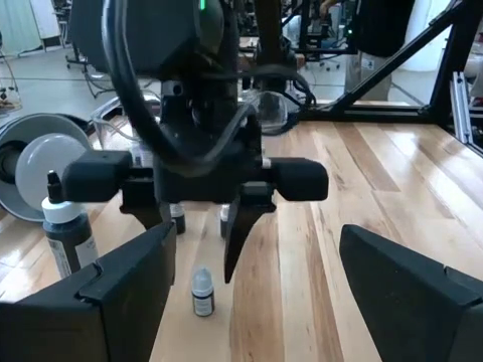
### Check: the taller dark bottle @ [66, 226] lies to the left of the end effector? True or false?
true

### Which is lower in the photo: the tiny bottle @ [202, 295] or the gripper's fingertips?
the tiny bottle @ [202, 295]

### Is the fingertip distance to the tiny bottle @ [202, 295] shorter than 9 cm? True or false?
false

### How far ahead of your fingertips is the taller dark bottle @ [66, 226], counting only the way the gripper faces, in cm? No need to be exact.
13 cm

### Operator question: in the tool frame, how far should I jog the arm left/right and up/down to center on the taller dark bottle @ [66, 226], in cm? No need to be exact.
left: 14 cm, down: 6 cm

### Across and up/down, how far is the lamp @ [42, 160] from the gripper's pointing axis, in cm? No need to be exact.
left: 23 cm, down: 4 cm

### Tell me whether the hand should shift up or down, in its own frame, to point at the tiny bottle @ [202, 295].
down

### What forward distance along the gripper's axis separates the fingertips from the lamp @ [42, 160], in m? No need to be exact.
0.25 m

